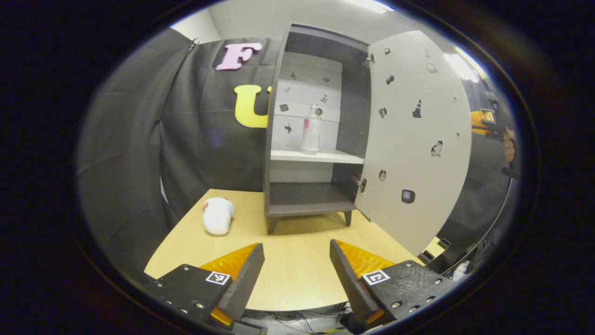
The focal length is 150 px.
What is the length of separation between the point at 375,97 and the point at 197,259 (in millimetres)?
969

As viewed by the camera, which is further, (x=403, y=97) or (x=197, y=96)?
(x=197, y=96)

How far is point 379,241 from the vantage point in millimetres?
552

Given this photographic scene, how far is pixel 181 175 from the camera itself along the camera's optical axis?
0.833 m

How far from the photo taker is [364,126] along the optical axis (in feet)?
1.832

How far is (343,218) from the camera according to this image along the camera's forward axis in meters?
0.771

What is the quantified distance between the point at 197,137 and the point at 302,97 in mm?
727

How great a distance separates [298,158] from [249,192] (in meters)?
0.649

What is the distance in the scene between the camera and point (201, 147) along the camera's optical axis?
845 mm

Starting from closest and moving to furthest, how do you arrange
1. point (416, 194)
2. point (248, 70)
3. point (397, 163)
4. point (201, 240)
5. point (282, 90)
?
point (416, 194), point (397, 163), point (201, 240), point (282, 90), point (248, 70)

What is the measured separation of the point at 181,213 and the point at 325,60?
1.615 meters

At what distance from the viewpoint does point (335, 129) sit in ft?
2.646

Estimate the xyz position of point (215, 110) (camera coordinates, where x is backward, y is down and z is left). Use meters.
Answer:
(-0.809, -0.457, 0.537)

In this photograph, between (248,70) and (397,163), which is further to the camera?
(248,70)

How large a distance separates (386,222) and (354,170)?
31.5cm

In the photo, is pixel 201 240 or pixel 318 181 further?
pixel 318 181

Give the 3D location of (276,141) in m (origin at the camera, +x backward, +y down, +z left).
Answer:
(-0.739, -0.169, 0.101)

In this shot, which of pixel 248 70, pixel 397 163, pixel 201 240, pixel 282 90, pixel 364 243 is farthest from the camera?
pixel 248 70

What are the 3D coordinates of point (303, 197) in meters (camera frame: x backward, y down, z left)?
(-0.680, 0.143, -0.034)

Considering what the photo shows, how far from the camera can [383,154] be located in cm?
45.4

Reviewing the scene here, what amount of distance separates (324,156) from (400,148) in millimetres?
291

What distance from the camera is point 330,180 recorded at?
91.8 centimetres

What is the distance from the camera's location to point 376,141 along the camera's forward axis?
1.606 feet
